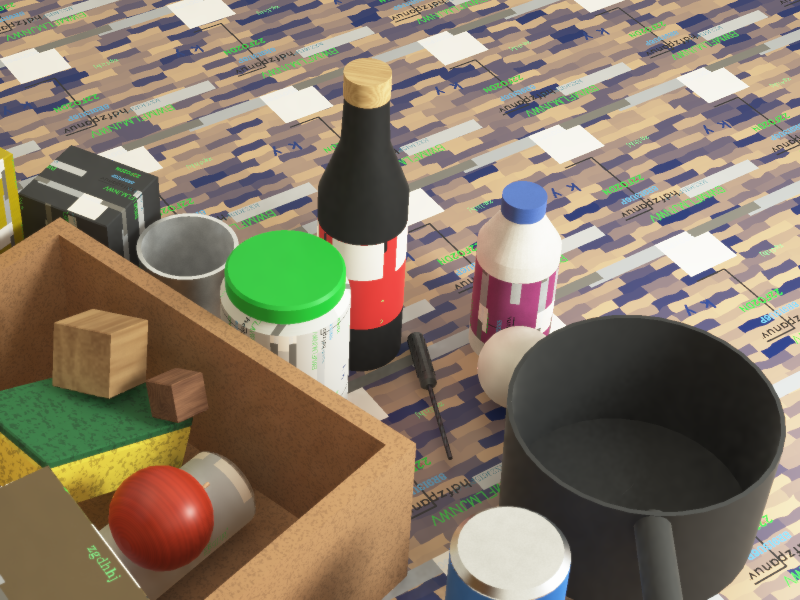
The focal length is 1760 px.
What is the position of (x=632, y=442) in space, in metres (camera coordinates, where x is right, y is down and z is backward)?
(0.155, 0.095, -1.177)

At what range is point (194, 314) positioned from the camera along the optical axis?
1083mm

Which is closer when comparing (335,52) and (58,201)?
(58,201)

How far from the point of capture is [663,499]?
1141mm

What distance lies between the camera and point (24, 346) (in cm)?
115.9

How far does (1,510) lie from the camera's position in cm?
83.8

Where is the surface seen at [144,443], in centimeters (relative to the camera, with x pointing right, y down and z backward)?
(-15.3, 8.6, -105.7)

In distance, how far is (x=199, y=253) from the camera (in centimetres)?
120.5

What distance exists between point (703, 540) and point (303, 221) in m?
0.443

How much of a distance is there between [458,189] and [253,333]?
34.8 cm

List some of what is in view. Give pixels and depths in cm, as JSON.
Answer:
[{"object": "bottle", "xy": [515, 266], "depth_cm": 117.0}, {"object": "block", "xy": [100, 353], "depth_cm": 105.2}]

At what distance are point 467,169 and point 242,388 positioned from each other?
38.2 cm

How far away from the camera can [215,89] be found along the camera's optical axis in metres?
1.460

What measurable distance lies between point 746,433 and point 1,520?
508 millimetres

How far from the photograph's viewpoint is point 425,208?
4.451ft

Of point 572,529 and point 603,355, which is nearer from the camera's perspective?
point 572,529

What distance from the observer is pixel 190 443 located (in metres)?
1.161

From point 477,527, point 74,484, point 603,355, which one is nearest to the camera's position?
point 477,527
